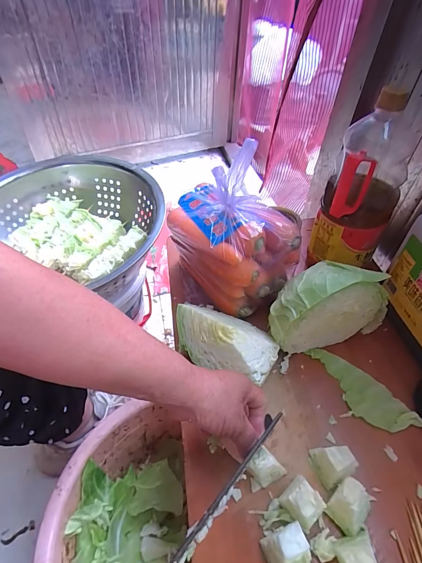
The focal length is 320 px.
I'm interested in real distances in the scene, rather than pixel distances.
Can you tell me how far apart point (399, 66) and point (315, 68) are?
1041mm

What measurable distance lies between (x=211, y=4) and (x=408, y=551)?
1.814 metres

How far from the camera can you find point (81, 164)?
0.632 meters

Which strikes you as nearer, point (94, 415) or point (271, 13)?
point (94, 415)

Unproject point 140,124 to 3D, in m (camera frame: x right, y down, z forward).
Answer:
(-0.283, -0.624, 1.260)

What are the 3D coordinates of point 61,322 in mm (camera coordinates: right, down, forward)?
(-113, 31, 239)

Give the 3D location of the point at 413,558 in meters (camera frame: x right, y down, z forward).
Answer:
(0.200, 0.273, 0.311)

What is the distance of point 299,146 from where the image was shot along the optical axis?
5.175ft

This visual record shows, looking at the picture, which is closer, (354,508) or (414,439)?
(354,508)

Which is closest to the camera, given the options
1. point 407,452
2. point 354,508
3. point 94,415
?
point 354,508

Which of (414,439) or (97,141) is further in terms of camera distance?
(97,141)

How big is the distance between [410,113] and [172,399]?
562 millimetres

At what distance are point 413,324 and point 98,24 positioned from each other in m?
1.042

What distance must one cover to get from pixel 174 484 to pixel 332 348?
322 millimetres

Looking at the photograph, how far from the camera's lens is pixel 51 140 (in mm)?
1055

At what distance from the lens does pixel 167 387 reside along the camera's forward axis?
29.4cm

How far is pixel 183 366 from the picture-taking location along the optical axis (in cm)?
30.7

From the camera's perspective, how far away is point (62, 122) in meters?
1.036

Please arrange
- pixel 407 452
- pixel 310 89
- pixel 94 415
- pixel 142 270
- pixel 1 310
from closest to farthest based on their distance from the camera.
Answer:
1. pixel 1 310
2. pixel 407 452
3. pixel 94 415
4. pixel 142 270
5. pixel 310 89

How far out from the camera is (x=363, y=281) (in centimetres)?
37.3

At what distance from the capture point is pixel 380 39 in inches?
20.39

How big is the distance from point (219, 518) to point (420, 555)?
20.0cm

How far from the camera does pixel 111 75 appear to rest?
3.193 feet
